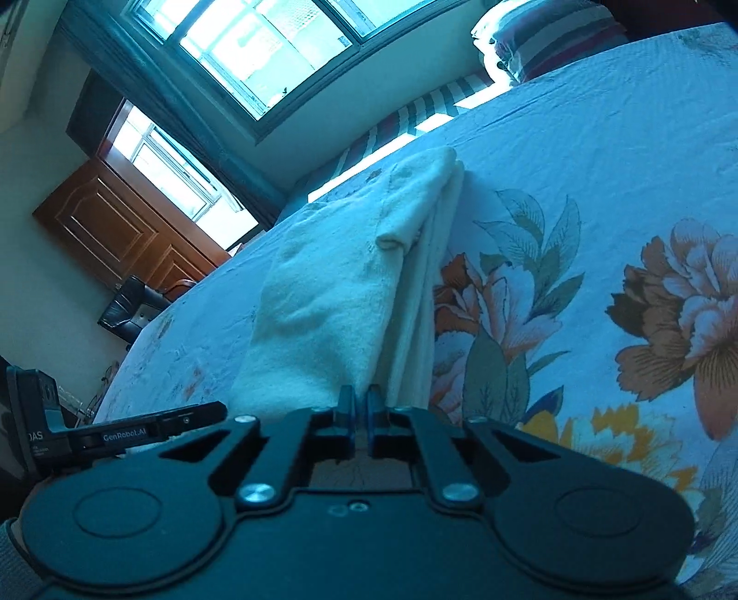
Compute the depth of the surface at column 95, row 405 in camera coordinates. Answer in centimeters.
163 cm.
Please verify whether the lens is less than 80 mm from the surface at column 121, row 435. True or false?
False.
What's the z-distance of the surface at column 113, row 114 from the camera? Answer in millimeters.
1666 mm.
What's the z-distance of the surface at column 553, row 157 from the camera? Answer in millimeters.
235 mm.
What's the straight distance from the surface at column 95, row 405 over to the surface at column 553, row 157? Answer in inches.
95 in.
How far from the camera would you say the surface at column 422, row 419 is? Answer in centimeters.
9 cm.
